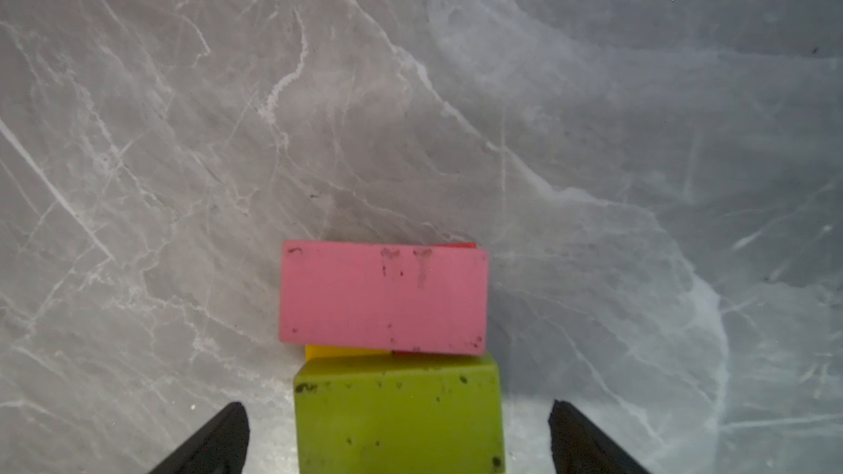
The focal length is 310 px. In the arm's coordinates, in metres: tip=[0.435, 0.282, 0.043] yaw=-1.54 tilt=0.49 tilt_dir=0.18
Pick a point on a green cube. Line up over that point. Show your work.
Green cube: at (394, 416)
Spot straight below the gripper: (395, 419)
Gap right in the picture: about 0.000 m
Gap up in the picture: about 0.004 m
Picture right, in the arm's axes = (cos(yaw), sin(yaw)) = (cos(-1.54), sin(-1.54)) = (0.031, -1.000)
Picture up, in the arm's axes = (-sin(yaw), cos(yaw)) = (1.000, 0.031)
Move = gap right * picture right + gap up * picture up = 0.000 * (0.031, -1.000) + 0.004 * (1.000, 0.031) = (0.004, 0.000) m
New position = tip + move = (0.435, 0.282) + (0.004, 0.000) = (0.439, 0.282) m
Distance to move = sqrt(0.004^2 + 0.000^2) = 0.004 m
Lined up already (within 0.02 m)? 0.004 < 0.02, so yes
